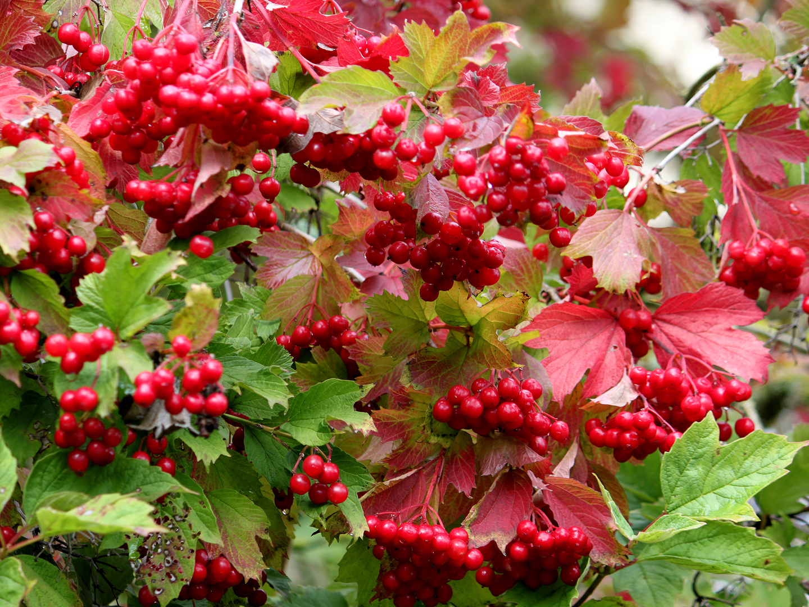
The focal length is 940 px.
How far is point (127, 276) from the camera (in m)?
0.354
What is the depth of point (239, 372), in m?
0.402
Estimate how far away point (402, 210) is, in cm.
42.2
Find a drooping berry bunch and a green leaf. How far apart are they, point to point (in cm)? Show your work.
Drooping berry bunch: at (371, 148), depth ≈ 39.4 cm
Green leaf: at (95, 480), depth ≈ 36.7 cm
Gap in the image plane ≈ 17.2 cm
Depth gap = 39.4 - 36.7 = 2.7 cm
Distance = √(gap in the image plane² + depth gap²) = √(17.2² + 2.7²) = 17.4 cm
